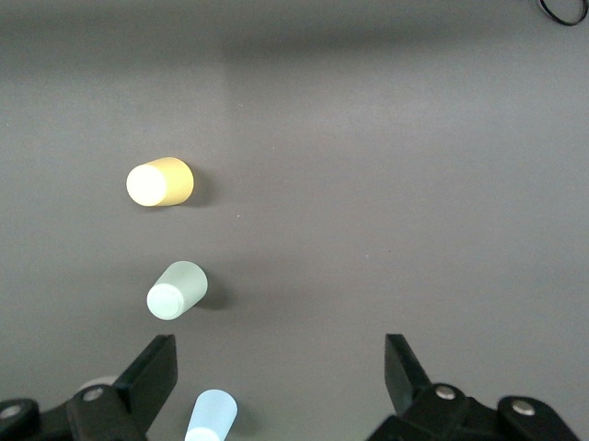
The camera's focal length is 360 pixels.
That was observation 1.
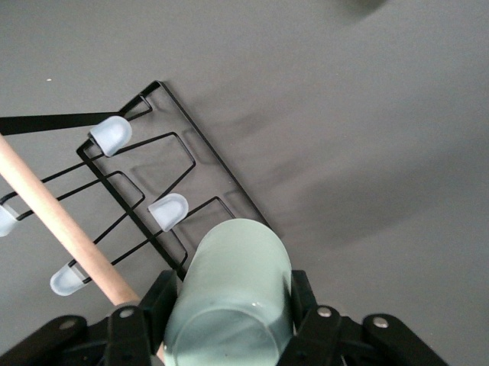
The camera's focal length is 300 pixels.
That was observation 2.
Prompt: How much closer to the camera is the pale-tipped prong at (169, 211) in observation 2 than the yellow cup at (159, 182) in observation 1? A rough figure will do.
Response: 28 cm.

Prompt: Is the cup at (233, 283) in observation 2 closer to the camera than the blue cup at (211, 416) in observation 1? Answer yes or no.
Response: Yes.

